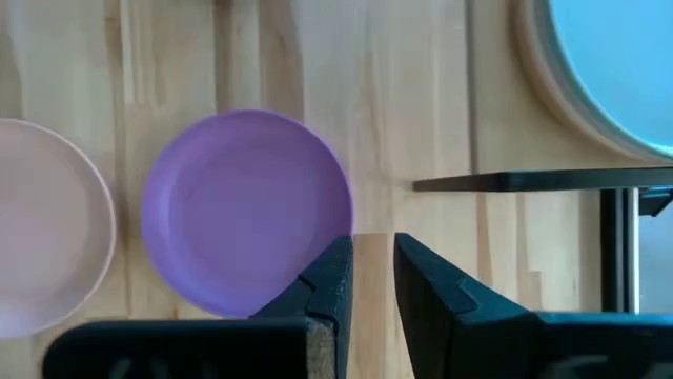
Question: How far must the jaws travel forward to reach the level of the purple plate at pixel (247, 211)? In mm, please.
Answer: 215 mm

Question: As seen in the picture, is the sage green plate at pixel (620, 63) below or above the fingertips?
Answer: above

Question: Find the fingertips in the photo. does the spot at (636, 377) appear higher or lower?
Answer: lower

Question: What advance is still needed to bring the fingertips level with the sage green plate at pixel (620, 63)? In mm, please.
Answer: 110 mm

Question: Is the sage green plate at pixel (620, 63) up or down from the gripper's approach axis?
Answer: up

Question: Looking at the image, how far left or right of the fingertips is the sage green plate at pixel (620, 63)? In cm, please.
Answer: 14.8 cm right

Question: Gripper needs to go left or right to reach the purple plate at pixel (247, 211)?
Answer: left

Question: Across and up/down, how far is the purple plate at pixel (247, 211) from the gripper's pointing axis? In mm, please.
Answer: 106 mm left / 83 mm down

